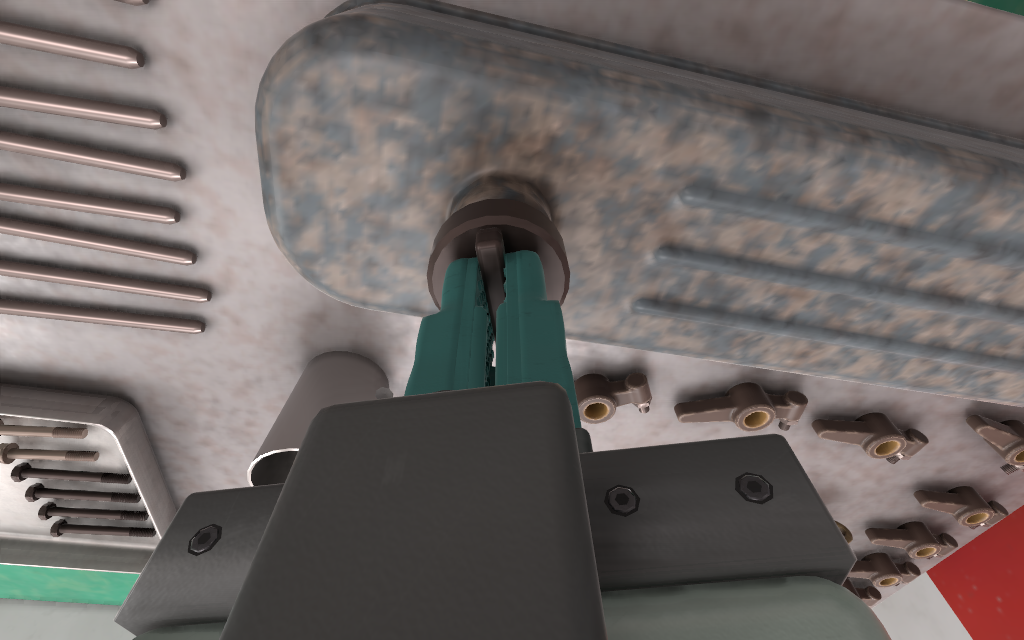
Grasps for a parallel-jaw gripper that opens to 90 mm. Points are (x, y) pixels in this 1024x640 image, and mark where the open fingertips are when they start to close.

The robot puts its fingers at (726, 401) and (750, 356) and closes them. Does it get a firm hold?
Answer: No

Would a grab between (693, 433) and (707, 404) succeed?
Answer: No

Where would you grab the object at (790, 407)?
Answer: [[721, 423], [762, 371]]

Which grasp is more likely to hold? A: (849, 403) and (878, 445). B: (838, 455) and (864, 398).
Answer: B

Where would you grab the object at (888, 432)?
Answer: [[856, 448], [863, 407]]

